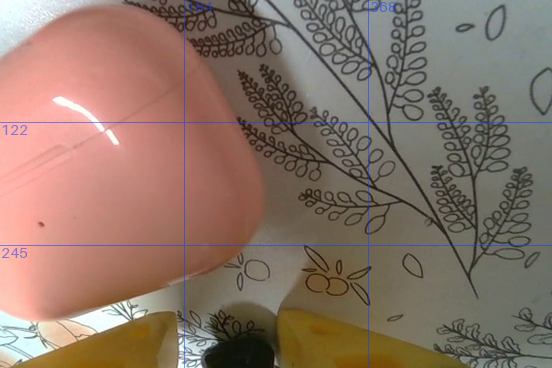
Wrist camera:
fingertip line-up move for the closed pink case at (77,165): Left by 0.021 m, up by 0.050 m.
